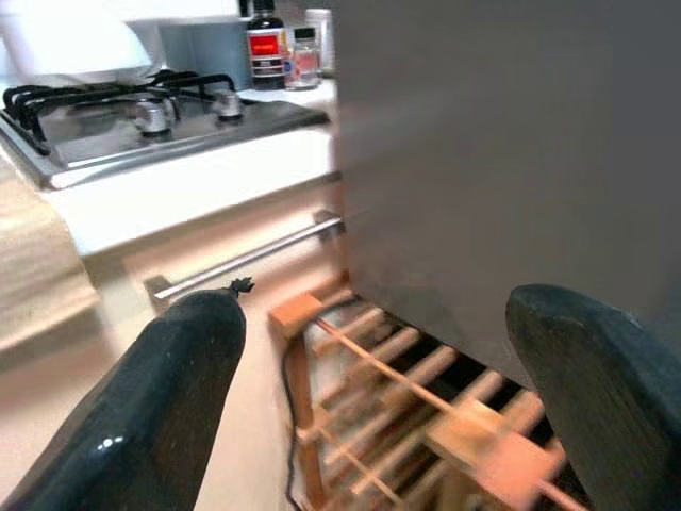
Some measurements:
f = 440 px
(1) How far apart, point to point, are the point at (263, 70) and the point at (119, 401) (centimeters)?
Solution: About 76.9 centimeters apart.
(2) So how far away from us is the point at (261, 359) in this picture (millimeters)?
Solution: That's 501 millimeters.
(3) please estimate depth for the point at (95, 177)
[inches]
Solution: The depth is 14.0 inches.
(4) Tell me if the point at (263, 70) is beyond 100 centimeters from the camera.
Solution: Nope
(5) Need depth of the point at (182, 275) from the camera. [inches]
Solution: I'd say 15.4 inches.
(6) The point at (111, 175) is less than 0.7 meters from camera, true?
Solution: Yep
